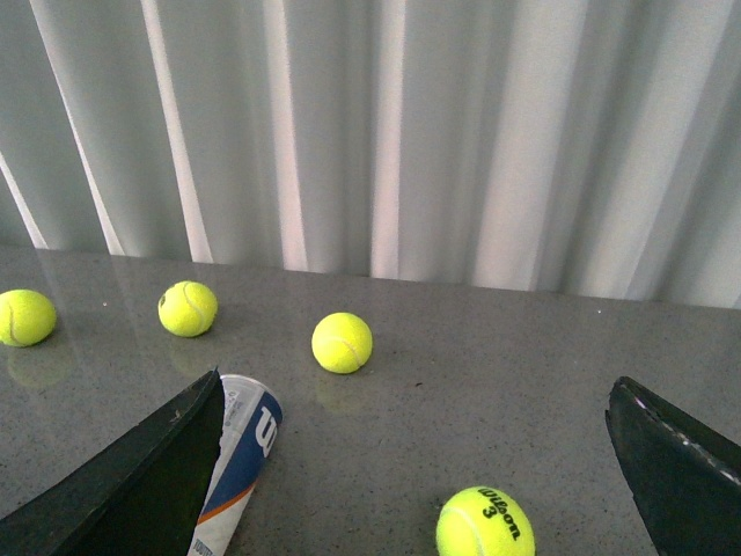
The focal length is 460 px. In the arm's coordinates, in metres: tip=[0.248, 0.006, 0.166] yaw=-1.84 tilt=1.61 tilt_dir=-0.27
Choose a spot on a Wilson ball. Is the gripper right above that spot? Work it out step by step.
Wilson ball: pixel (485, 525)
Where the gripper would land: below the image
Offset right in the image ≈ 0.062 m
Offset up in the image ≈ 0.111 m
Image right, in the arm's axes = (cos(yaw), sin(yaw)) = (cos(-1.84), sin(-1.84)) = (-0.266, -0.964)
Image up, in the arm's axes = (-sin(yaw), cos(yaw)) = (0.964, -0.266)
Move = offset right · image right + offset up · image up = 0.062 · (-0.266, -0.964) + 0.111 · (0.964, -0.266) = (0.091, -0.089) m
Goal = tip + move = (0.248, 0.006) + (0.091, -0.089) = (0.339, -0.083) m
Distance to move = √(0.091² + (-0.089)²) = 0.127 m
Lined up (within 0.02 m)? 0.127 ≥ 0.02, so no
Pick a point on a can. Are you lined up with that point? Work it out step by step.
Can: pixel (237, 462)
Where the gripper would land: below the image
Offset right in the image ≈ -0.110 m
Offset up in the image ≈ 0.159 m
Image right, in the arm's axes = (cos(yaw), sin(yaw)) = (cos(-1.84), sin(-1.84)) = (-0.266, -0.964)
Image up, in the arm's axes = (-sin(yaw), cos(yaw)) = (0.964, -0.266)
Move = offset right · image right + offset up · image up = -0.110 · (-0.266, -0.964) + 0.159 · (0.964, -0.266) = (0.183, 0.064) m
Goal = tip + move = (0.248, 0.006) + (0.183, 0.064) = (0.431, 0.070) m
Distance to move = √(0.183² + 0.064²) = 0.194 m
Lined up (within 0.02 m)? 0.194 ≥ 0.02, so no
